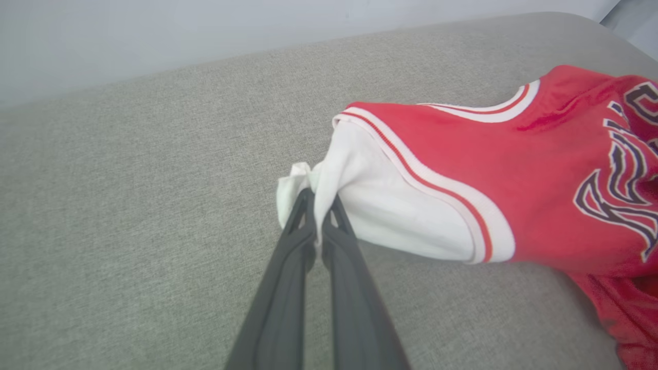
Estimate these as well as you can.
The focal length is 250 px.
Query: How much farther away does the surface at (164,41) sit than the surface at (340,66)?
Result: 9.1 cm
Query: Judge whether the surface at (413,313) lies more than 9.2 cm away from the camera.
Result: Yes
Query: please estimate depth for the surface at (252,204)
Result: 17.8 cm
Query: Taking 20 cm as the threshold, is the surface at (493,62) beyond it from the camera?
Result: Yes
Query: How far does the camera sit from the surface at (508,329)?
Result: 15.0 cm
